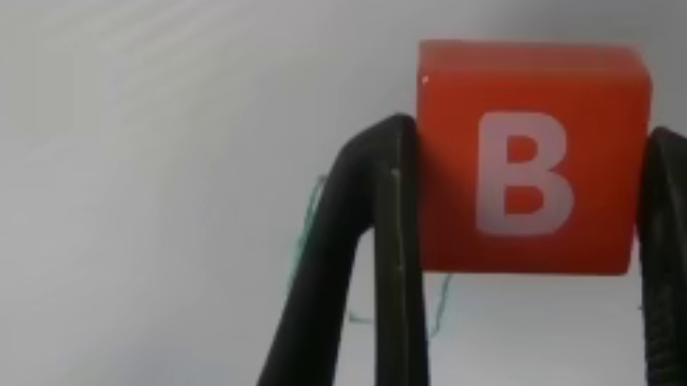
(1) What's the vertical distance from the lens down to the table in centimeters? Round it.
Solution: 19 centimeters
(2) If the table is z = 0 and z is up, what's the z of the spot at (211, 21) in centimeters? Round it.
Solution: 0 centimeters
